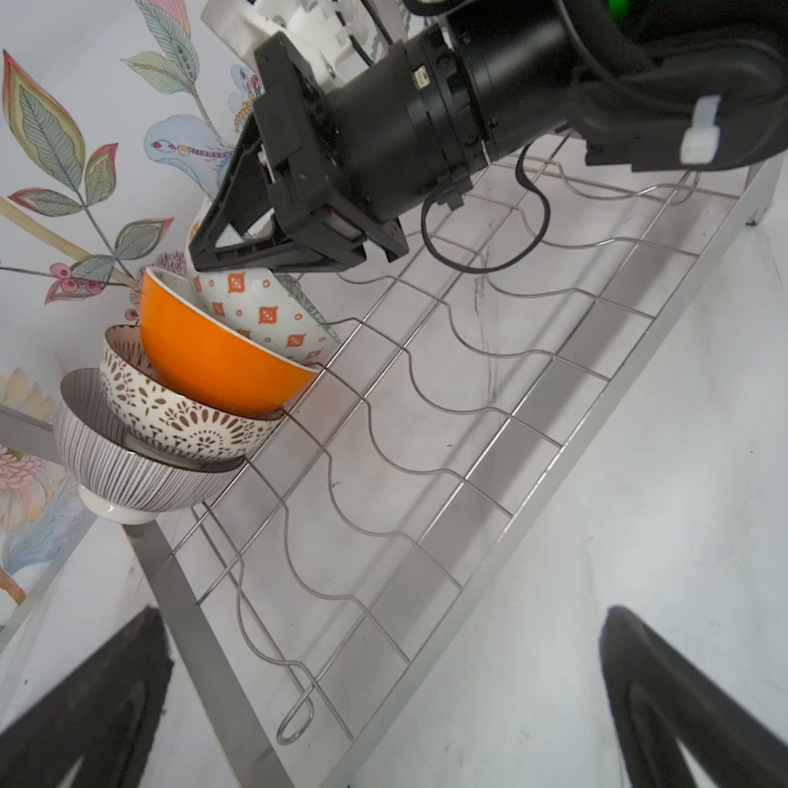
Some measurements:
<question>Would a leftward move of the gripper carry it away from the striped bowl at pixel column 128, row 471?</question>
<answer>nope</answer>
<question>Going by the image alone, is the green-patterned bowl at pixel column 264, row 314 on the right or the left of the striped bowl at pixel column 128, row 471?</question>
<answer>right</answer>
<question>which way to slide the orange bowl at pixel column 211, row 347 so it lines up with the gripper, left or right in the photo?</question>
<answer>right</answer>
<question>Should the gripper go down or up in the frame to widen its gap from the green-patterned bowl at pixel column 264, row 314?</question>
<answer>down</answer>
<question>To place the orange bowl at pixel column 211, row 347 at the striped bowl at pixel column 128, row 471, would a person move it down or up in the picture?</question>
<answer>down</answer>
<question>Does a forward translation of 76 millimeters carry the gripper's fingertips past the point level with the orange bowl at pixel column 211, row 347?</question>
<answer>nope</answer>
